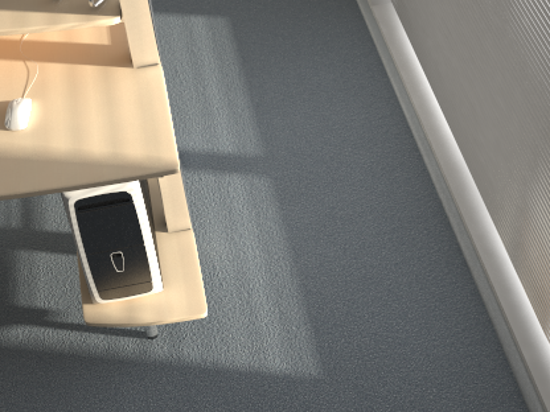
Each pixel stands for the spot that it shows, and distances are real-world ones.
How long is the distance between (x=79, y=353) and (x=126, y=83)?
0.81 metres

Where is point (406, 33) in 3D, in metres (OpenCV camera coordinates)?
(0.46, -0.60, 4.06)

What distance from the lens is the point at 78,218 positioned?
9.73 feet

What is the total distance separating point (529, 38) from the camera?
8.88ft

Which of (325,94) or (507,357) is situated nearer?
(507,357)

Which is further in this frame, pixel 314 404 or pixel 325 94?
pixel 325 94

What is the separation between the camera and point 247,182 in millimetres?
3721

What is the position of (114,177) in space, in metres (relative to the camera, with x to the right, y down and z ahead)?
(-0.37, -0.07, 2.68)

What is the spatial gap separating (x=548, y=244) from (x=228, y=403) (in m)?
0.92

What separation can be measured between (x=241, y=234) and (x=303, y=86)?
2.42 ft

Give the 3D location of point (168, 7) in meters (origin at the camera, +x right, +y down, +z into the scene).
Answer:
(-0.41, -0.77, 4.49)

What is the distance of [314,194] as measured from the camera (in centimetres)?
365

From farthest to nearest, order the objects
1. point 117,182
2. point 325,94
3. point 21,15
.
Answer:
point 325,94 > point 21,15 > point 117,182

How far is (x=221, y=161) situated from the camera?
3805mm

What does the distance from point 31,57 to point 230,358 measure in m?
0.97

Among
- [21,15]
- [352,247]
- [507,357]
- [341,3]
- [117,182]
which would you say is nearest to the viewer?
[117,182]

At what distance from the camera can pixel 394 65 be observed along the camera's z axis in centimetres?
405

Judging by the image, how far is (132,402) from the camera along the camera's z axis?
3.13 m

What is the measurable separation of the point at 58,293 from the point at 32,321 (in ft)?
0.40

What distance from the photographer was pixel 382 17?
4225mm

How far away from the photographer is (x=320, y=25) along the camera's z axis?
431cm

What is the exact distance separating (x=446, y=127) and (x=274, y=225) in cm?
66

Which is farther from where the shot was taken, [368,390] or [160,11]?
[160,11]
